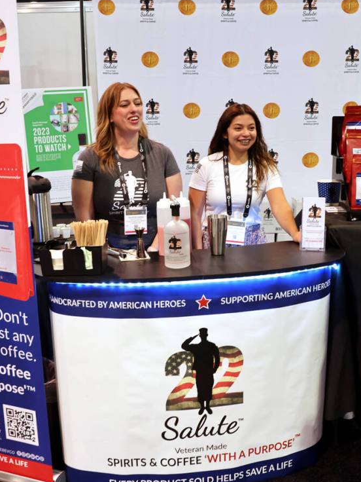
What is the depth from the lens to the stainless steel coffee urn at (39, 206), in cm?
219.1
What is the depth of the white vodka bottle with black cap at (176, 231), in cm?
200.0
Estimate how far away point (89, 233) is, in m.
1.952
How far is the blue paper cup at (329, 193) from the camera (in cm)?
277.9
